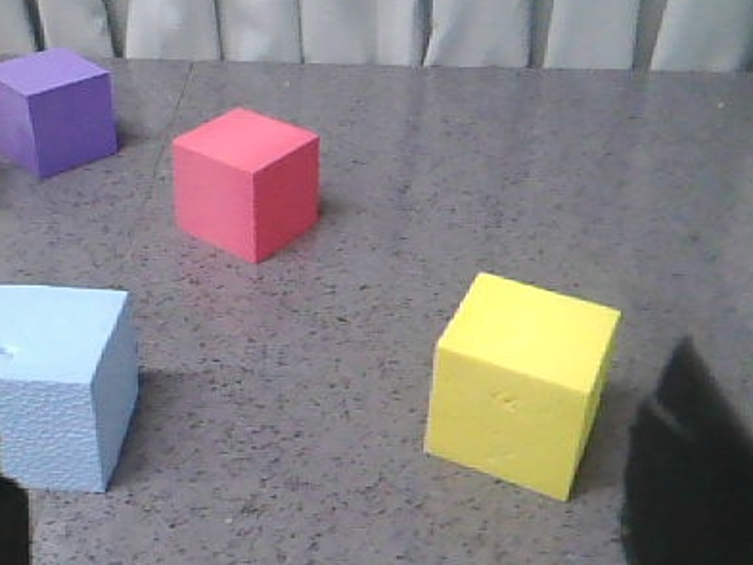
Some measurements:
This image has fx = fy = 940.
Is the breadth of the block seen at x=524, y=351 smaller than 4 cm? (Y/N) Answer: N
